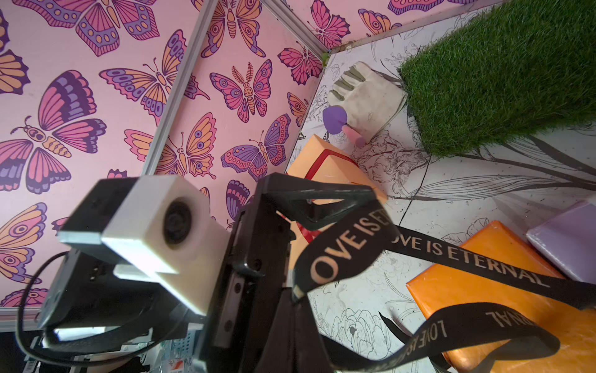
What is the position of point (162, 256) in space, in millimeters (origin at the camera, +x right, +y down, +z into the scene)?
(-54, 29, 87)

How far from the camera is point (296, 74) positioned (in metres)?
0.784

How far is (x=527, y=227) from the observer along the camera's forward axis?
278 millimetres

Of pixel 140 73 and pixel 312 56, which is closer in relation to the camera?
pixel 140 73

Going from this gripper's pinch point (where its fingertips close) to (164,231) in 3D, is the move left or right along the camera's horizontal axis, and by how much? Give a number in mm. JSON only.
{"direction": "left", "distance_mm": 54}

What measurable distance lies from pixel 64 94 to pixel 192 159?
309 mm

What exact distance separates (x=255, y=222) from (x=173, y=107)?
0.578 meters

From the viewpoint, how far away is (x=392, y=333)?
36.3 centimetres

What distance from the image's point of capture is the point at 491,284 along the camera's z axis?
234mm

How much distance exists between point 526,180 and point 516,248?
0.407ft

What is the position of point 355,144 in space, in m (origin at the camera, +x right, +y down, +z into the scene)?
(0.151, -0.085, 0.497)

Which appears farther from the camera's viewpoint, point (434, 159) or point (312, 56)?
point (312, 56)

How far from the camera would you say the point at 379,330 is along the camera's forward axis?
14.93 inches

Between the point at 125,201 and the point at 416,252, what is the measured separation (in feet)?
0.555

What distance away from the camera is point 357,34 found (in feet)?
2.164

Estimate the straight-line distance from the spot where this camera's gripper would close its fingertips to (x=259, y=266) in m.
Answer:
0.052

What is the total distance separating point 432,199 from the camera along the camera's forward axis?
0.374 m

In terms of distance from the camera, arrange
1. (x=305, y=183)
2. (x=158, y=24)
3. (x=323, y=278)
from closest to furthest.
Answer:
(x=323, y=278) → (x=305, y=183) → (x=158, y=24)

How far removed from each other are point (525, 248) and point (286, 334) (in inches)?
11.71

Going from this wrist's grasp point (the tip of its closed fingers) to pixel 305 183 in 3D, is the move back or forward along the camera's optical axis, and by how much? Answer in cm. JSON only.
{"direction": "forward", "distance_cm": 6.2}

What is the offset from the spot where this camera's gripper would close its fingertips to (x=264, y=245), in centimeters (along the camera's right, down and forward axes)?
(-2.1, -0.9, 5.5)

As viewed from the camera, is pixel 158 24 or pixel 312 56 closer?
pixel 158 24

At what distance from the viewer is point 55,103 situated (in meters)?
0.489

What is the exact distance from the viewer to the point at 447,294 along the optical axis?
26.0 centimetres

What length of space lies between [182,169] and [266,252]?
0.614 m

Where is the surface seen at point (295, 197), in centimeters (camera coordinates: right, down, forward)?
(0.2, 1.1, 16.1)

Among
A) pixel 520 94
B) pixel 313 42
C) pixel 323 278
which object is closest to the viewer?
pixel 323 278
